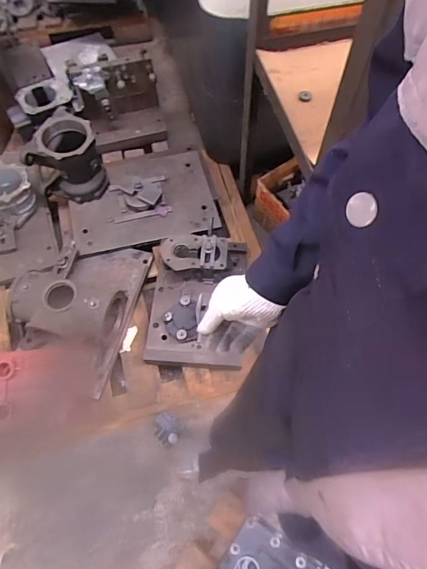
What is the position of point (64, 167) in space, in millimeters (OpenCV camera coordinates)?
(-496, -390, 1302)

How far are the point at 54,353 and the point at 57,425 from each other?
0.200 meters

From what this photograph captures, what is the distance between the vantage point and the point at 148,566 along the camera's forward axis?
1043 millimetres

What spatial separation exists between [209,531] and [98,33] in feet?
8.450

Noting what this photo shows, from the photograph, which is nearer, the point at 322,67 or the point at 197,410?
the point at 322,67

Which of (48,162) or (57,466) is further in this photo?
(48,162)

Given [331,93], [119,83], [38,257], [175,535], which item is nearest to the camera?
[331,93]

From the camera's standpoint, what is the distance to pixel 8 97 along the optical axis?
173.3 cm

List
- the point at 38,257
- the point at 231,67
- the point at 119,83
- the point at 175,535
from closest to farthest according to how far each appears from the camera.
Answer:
the point at 175,535 → the point at 231,67 → the point at 38,257 → the point at 119,83

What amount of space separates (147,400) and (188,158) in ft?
3.028

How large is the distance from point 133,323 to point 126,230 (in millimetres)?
339

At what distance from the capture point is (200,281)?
128.5 centimetres

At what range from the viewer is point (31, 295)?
1.091 meters

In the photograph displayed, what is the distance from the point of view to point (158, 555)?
105.4cm

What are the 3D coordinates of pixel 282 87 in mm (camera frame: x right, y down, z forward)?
(177, -503, 993)

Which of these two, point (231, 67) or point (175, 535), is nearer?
point (175, 535)

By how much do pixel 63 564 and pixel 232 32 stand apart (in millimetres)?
1529

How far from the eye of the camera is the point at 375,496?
0.167 metres

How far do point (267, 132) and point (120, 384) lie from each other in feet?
3.027

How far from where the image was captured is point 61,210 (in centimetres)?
150.7

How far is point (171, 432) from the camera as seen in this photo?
3.777 feet

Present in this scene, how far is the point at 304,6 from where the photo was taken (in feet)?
3.724

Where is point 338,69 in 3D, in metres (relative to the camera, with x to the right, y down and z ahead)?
(0.319, -0.551, 0.999)
